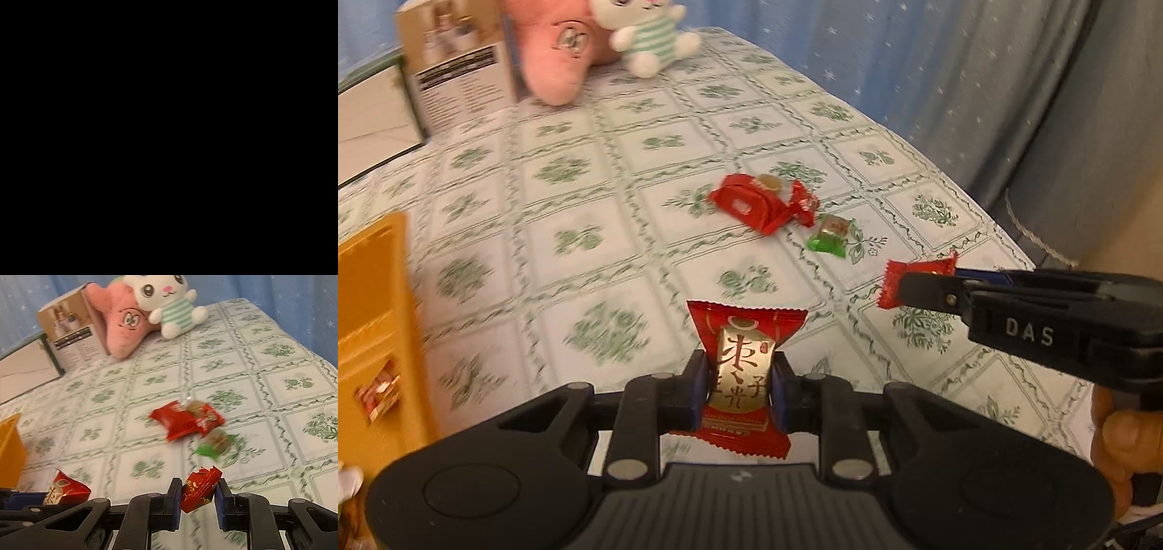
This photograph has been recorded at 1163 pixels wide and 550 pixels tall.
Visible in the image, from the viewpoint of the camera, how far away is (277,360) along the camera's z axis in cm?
34.0

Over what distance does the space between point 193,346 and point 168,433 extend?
238 mm

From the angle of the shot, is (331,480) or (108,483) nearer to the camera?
(331,480)

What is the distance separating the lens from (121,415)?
36.9cm

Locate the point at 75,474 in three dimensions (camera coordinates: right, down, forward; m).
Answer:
(-0.126, 0.080, 0.307)

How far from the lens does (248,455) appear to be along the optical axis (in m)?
0.241

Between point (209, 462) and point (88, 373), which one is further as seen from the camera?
point (88, 373)

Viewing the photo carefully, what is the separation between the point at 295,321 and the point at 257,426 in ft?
2.009

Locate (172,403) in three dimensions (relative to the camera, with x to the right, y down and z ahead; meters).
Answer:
(0.004, -0.011, 0.319)

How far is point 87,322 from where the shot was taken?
0.540 m

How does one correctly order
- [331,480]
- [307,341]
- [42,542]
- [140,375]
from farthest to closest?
[307,341], [140,375], [331,480], [42,542]

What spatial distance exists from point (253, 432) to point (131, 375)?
10.53 inches

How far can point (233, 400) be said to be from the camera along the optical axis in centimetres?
31.4

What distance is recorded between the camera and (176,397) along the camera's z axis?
14.03 inches

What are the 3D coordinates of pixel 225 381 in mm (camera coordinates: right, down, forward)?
(80, -45, 346)

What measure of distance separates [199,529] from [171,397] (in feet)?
0.674

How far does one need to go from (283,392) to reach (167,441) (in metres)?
0.161

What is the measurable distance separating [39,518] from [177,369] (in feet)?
1.077

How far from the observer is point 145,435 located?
31.7 centimetres

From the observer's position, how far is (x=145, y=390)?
1.300 feet

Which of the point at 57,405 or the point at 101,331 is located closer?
the point at 57,405

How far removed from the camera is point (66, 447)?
0.359m

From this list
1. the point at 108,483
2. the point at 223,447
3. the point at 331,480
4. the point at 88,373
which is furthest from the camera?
the point at 88,373
